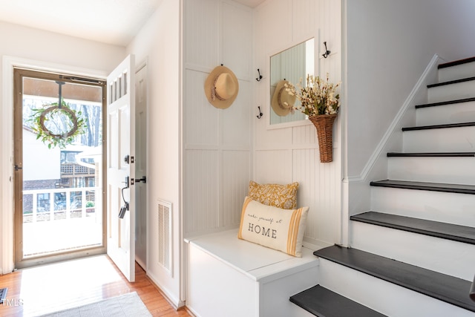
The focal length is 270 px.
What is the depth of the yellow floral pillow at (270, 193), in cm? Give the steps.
Edges: (247, 194), (297, 195)
Real span: about 37.5 cm
Apparent span = sqrt((297 - 247)^2 + (195 - 194)^2) = 50 px
Distance from the camera = focal length * real span / apparent span = 270 * 37.5 / 50 = 202.5 cm
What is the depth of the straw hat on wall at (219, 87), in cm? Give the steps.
Edges: (221, 65), (221, 109)
Real span: about 36.9 cm
Apparent span = 109 - 65 = 44 px
Distance from the camera = focal length * real span / apparent span = 270 * 36.9 / 44 = 226.4 cm
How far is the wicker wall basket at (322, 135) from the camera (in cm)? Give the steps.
Edges: (322, 114), (325, 163)
Real span: about 31.4 cm
Apparent span = sqrt((325 - 322)^2 + (163 - 114)^2) = 49 px
Distance from the camera = focal length * real span / apparent span = 270 * 31.4 / 49 = 173.0 cm
